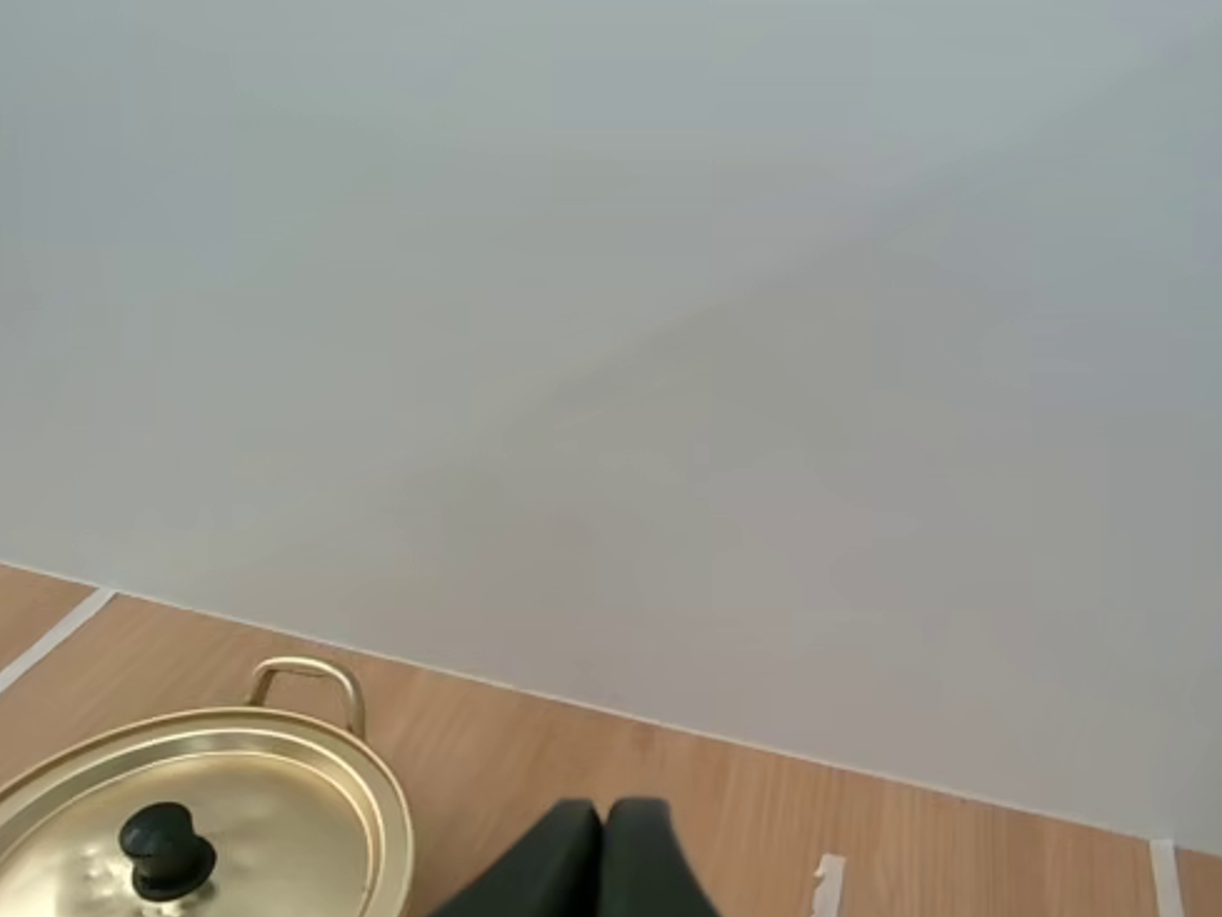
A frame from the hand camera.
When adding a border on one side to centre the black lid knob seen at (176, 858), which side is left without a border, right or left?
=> Right
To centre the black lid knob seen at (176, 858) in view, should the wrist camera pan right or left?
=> Left
